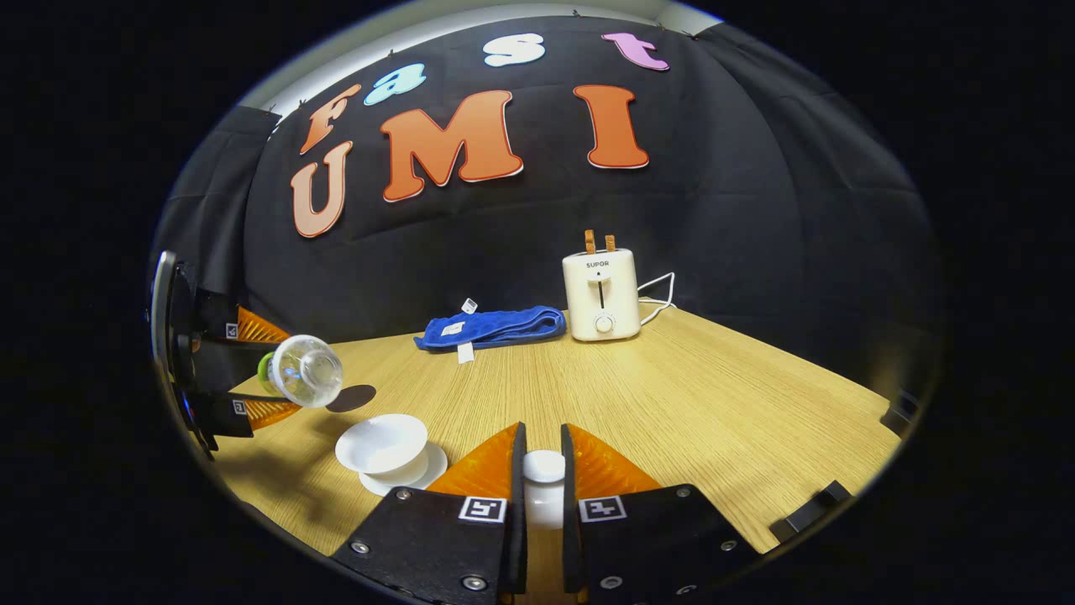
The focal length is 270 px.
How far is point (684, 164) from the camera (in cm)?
57.2
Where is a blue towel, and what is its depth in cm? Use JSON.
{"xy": [498, 328], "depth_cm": 54.8}
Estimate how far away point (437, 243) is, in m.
0.641
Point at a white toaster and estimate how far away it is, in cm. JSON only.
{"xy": [599, 274], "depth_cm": 43.7}
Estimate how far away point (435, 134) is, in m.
0.526
